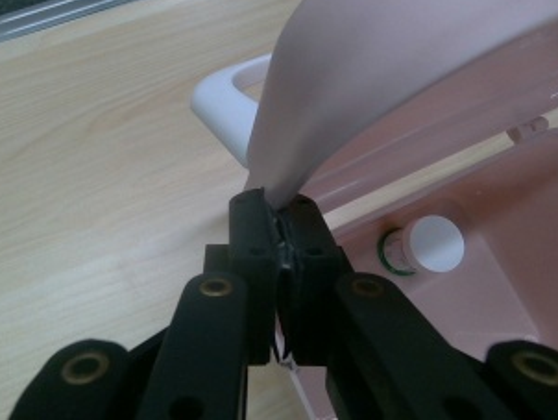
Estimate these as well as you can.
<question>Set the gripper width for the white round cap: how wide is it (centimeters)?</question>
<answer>3.9</answer>
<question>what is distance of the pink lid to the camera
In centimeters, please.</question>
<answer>6.7</answer>
